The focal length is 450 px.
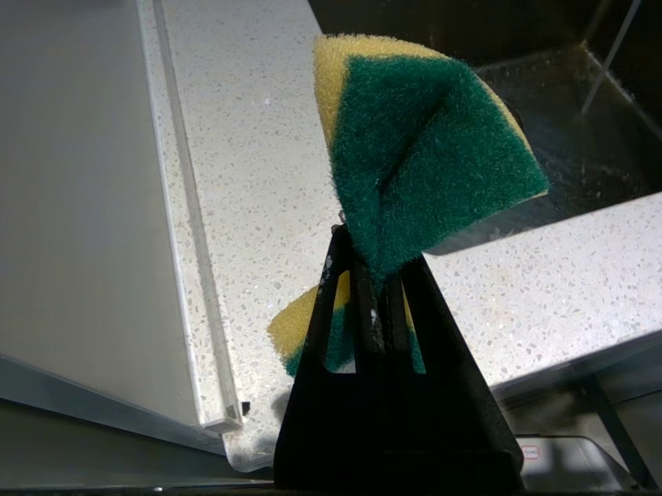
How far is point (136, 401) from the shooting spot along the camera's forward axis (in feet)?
0.606

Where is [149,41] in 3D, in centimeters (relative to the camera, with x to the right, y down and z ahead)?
(-15.7, -18.0, 38.9)

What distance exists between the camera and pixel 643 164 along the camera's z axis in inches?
25.86

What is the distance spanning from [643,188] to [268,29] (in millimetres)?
562

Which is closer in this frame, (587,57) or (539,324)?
(539,324)

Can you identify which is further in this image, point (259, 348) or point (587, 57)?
point (587, 57)

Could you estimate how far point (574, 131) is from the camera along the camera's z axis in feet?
2.272

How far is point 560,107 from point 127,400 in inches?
29.76

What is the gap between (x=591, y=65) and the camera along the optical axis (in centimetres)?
74.6

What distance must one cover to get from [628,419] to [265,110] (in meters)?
0.974

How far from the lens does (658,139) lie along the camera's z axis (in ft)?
2.193

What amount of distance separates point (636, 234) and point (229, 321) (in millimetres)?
326

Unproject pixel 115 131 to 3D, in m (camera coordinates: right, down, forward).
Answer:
(-0.125, -0.067, 0.259)

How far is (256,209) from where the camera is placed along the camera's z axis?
14.53 inches

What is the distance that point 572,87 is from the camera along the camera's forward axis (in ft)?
2.400

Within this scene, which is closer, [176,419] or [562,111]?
[176,419]

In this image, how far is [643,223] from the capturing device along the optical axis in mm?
359
